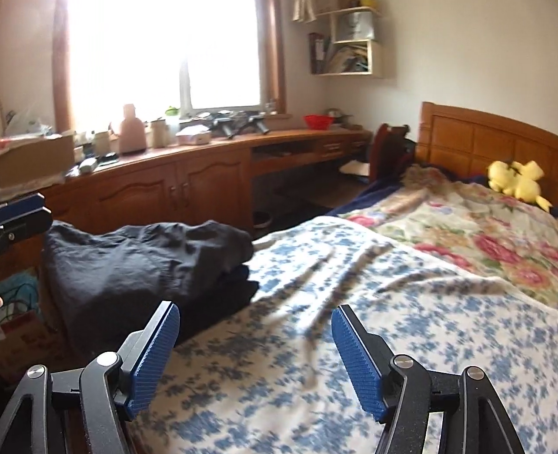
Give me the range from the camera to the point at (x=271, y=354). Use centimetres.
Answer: I'd say 41.9cm.
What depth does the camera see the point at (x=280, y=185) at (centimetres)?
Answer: It's roughly 163.5cm from the lens.
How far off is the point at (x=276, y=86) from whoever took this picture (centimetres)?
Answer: Looks like 172.9cm.
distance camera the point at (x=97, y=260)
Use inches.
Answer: Somewhere near 14.5in.
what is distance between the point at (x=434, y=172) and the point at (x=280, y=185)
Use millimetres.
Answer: roughly 972mm
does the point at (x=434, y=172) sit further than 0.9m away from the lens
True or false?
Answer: true
